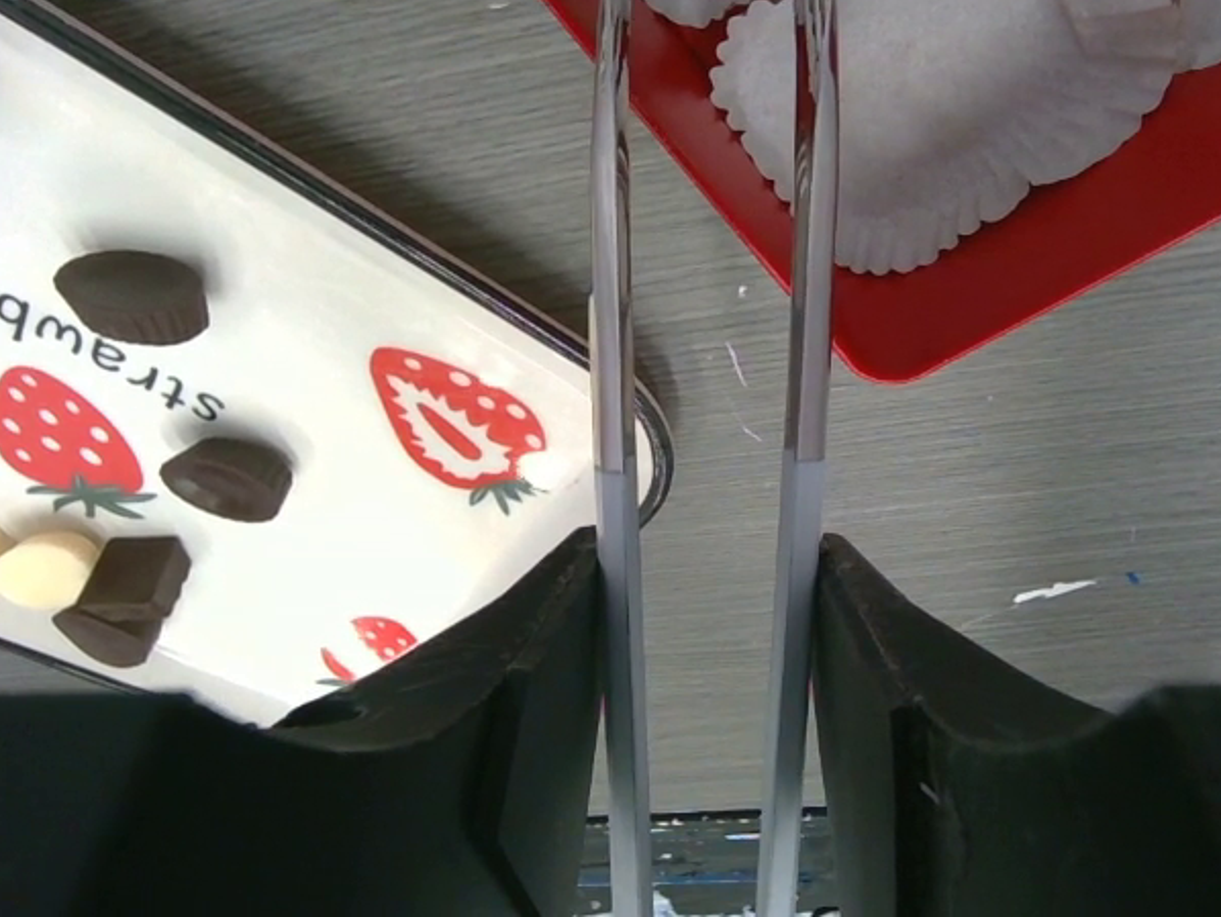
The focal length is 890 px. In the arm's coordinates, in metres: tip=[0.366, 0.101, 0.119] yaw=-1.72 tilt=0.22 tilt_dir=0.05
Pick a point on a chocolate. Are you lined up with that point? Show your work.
Chocolate: at (129, 288)
Spot straight below the gripper: (727, 256)
Error right in the picture ~ -0.153 m
Error up in the picture ~ -0.001 m
Picture right, in the arm's axes = (cos(yaw), sin(yaw)) = (cos(-1.72), sin(-1.72)) = (-0.149, -0.989)
Picture up, in the arm's axes = (-sin(yaw), cos(yaw)) = (0.989, -0.149)
Move = error right * picture right + error up * picture up = -0.153 * (-0.149, -0.989) + (-0.001) * (0.989, -0.149) = (0.022, 0.151) m
Goal = tip + move = (0.366, 0.101) + (0.022, 0.151) = (0.388, 0.252) m
Length of the move = sqrt(0.022**2 + 0.151**2) = 0.153 m
Lined up (within 0.02 m)? 0.153 >= 0.02, so no
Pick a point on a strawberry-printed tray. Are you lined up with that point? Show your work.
Strawberry-printed tray: at (368, 360)
Spot straight below the gripper: (727, 256)
Error right in the picture ~ -0.104 m
Error up in the picture ~ -0.033 m
Picture right, in the arm's axes = (cos(yaw), sin(yaw)) = (cos(-1.72), sin(-1.72)) = (-0.149, -0.989)
Picture up, in the arm's axes = (-sin(yaw), cos(yaw)) = (0.989, -0.149)
Move = error right * picture right + error up * picture up = -0.104 * (-0.149, -0.989) + (-0.033) * (0.989, -0.149) = (-0.017, 0.108) m
Goal = tip + move = (0.366, 0.101) + (-0.017, 0.108) = (0.349, 0.209) m
Length of the move = sqrt((-0.017)**2 + 0.108**2) = 0.109 m
Lined up (within 0.02 m)? 0.109 >= 0.02, so no
